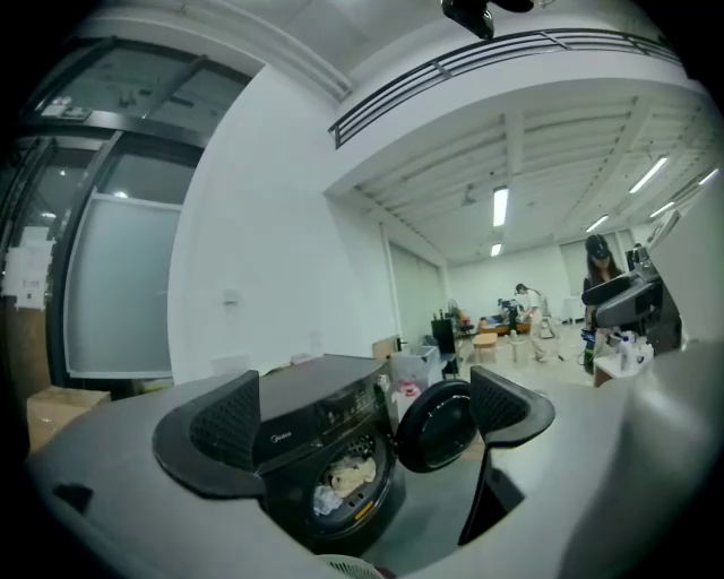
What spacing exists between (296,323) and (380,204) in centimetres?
207.2

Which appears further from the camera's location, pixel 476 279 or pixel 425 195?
pixel 476 279

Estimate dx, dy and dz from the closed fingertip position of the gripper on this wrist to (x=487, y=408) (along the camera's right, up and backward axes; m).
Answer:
(0.068, -0.023, 0.029)

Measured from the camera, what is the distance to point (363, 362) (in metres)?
0.684

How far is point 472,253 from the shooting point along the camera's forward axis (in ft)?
15.774

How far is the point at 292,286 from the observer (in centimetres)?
124.9

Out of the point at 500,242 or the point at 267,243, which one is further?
the point at 500,242

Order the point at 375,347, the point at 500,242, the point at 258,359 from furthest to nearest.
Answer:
the point at 500,242, the point at 375,347, the point at 258,359

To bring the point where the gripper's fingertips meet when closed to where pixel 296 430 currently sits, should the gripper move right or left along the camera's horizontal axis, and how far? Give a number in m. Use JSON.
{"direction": "left", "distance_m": 0.166}

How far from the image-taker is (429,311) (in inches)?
153.83

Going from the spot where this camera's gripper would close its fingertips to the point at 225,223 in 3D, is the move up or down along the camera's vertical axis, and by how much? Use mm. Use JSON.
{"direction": "up", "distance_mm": 479}

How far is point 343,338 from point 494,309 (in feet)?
17.304

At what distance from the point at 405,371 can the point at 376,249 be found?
1594mm

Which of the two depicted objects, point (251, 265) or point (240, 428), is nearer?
point (240, 428)

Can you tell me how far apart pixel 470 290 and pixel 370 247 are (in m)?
4.483

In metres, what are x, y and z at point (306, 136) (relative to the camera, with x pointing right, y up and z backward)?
(-0.700, 1.781, -1.553)

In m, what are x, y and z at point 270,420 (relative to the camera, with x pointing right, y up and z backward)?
(-0.201, -0.281, -0.281)

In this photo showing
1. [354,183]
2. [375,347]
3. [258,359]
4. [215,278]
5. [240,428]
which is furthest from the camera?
[375,347]

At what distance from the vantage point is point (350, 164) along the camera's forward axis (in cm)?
143.3

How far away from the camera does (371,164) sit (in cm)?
138.5

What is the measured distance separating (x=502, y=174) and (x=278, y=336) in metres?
3.137

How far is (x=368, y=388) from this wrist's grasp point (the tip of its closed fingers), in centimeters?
49.1

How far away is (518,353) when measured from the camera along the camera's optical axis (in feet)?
8.703

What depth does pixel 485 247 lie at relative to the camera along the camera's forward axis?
4.169m

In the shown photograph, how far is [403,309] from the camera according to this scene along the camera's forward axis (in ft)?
9.285

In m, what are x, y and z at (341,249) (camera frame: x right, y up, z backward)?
(-0.258, 0.404, -1.750)

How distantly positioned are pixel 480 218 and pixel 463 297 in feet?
10.074
